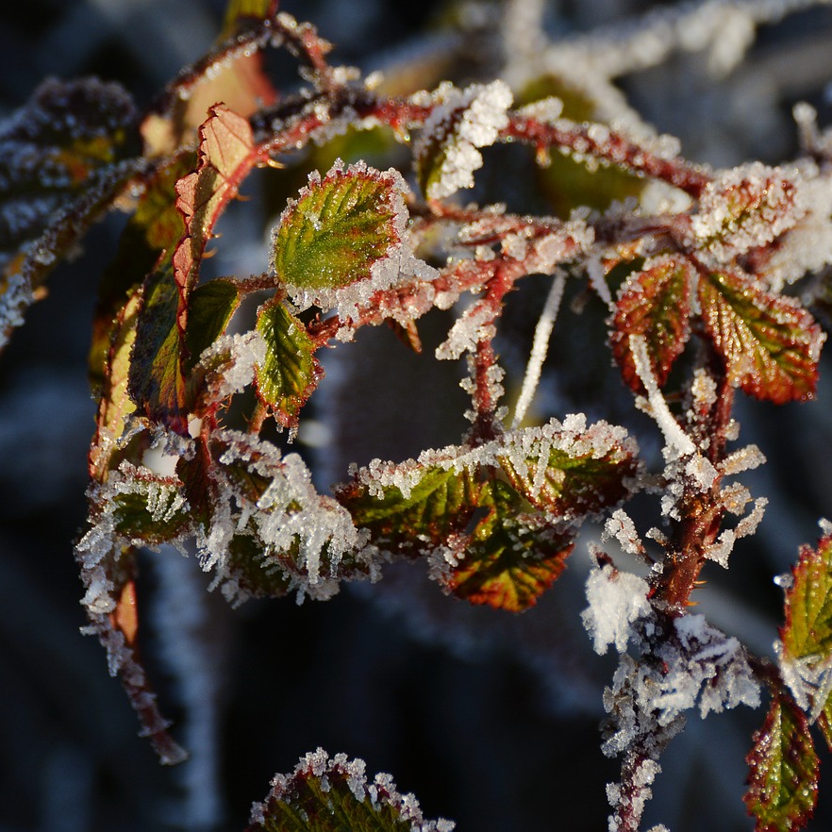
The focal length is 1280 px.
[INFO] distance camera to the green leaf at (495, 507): 161 mm
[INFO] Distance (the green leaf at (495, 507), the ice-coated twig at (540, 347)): 22 mm
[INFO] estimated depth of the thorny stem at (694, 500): 153 mm
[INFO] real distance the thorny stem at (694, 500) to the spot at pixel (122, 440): 71 mm
